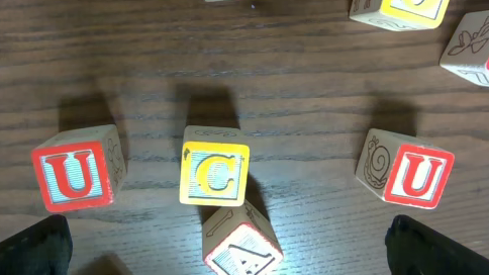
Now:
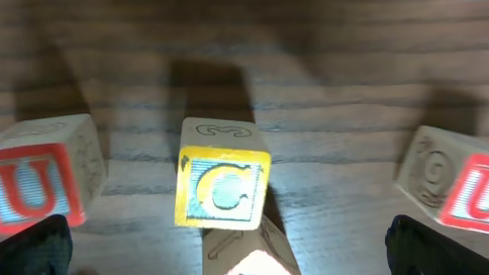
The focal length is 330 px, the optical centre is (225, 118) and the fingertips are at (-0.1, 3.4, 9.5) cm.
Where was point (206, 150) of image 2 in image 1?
[202, 144]
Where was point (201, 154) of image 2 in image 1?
[198, 147]
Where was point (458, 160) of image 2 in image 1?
[393, 150]
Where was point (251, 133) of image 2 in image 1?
[236, 135]
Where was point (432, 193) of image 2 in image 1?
[378, 178]
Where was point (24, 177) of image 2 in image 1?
[71, 167]
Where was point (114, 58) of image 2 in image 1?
[134, 82]
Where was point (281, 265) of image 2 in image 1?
[263, 237]
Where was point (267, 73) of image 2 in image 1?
[248, 90]
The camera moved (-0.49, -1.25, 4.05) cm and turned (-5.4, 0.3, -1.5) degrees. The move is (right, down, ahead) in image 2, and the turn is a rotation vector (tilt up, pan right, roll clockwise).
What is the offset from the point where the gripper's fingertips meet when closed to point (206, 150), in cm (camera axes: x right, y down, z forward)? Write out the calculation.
In image 1: (202, 144)
Lens distortion: small
Without the rotation = (202, 144) rotated by (5.4, -0.3, 1.5) degrees = (200, 112)
Parallax in y = 112 - 150 = -38 px
Pixels from centre = 112 - 118 = -6 px
Depth = (focal length * move down - pixels from centre * move ahead) / parallax = (330 * (-1.25) - (-6) * 4.05) / (-38) = (-412.5 - (-24.3)) / (-38) = -388.2 / (-38) = 10.2 cm
Right of the camera = (x - centre x) * depth / focal length = (206 - 225) * 10.2 / 330 = -0.6 cm
Down from the camera = (y - centre y) * depth / focal length = (150 - 118) * 10.2 / 330 = 1.0 cm
Offset = (right, down, depth) - fingertips = (-0.6, 1.0, 10.2) - (-0.1, 3.4, 9.5) = (-0.5, -2.4, 0.7) cm
Between the fingers? no
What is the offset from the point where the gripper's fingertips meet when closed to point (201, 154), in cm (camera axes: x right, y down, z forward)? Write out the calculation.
In image 1: (198, 147)
Lens distortion: small
Without the rotation = (198, 147) rotated by (5.4, -0.3, 1.5) degrees = (196, 115)
Parallax in y = 115 - 154 = -39 px
Pixels from centre = 115 - 118 = -3 px
Depth = (focal length * move down - pixels from centre * move ahead) / parallax = (330 * (-1.25) - (-3) * 4.05) / (-39) = (-412.5 - (-12.15)) / (-39) = -400.35 / (-39) = 10.3 cm
Right of the camera = (x - centre x) * depth / focal length = (201 - 225) * 10.3 / 330 = -0.7 cm
Down from the camera = (y - centre y) * depth / focal length = (154 - 118) * 10.3 / 330 = 1.1 cm
Offset = (right, down, depth) - fingertips = (-0.7, 1.1, 10.3) - (-0.1, 3.4, 9.5) = (-0.6, -2.3, 0.8) cm
Between the fingers? no
